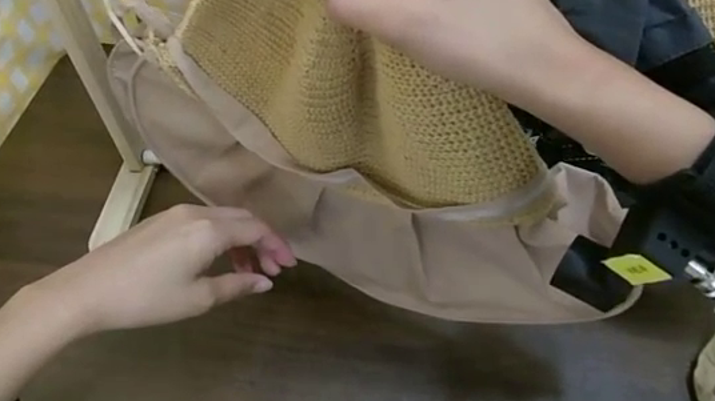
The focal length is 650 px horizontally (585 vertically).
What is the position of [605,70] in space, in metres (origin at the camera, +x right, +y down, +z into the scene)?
(0.085, -0.051, 0.228)

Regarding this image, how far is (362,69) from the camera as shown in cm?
31.2

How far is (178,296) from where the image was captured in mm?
341

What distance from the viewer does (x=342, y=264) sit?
449 mm

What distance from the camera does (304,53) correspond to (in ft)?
0.984

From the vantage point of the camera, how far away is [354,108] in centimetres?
33.6

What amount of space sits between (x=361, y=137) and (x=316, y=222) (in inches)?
3.94

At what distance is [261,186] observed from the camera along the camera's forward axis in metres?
0.428

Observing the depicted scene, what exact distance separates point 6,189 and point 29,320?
0.328 meters

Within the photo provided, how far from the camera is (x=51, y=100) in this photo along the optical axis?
65.7 centimetres

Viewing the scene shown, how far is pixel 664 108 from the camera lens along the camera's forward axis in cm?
22.5

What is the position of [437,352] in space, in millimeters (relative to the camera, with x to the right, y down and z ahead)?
(55, 117, 496)

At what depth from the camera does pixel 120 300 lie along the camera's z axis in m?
0.327

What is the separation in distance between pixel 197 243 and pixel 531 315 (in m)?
0.203

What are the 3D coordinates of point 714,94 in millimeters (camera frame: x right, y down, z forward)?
(135, -46, 256)
